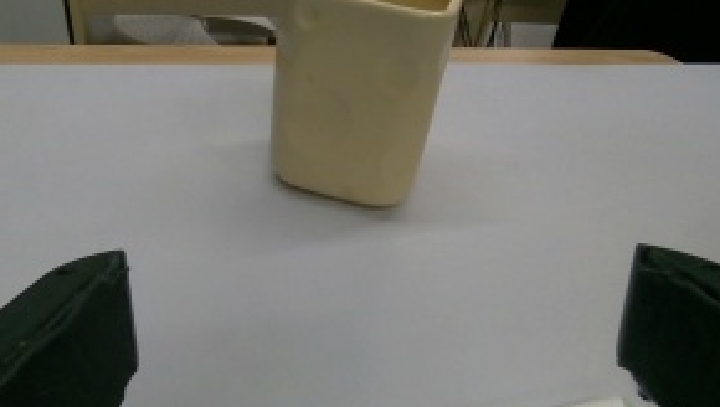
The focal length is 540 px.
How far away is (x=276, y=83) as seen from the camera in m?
0.274

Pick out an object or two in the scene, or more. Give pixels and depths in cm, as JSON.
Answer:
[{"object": "cup", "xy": [361, 75], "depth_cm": 25.7}]

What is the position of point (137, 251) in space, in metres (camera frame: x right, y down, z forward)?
(-0.106, 0.023, 0.249)

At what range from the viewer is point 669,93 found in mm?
557

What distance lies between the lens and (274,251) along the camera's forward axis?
0.266 meters

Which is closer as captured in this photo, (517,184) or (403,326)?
(403,326)

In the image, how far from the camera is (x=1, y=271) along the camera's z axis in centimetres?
22.4

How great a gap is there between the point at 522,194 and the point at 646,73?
34.6 cm

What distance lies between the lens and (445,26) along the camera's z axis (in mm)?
248

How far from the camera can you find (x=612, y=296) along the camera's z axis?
0.283 metres

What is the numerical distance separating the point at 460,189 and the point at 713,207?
0.179 metres

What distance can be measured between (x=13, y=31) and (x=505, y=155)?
4.214 feet

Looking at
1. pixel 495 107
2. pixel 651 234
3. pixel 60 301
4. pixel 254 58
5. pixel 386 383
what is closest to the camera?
pixel 60 301

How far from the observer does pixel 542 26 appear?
183.2 cm

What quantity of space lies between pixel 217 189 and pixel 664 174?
0.318m

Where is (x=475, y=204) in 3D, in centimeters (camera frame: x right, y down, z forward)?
(6.9, 0.1, 33.2)

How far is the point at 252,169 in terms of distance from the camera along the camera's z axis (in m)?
0.323

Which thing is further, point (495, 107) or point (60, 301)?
point (495, 107)
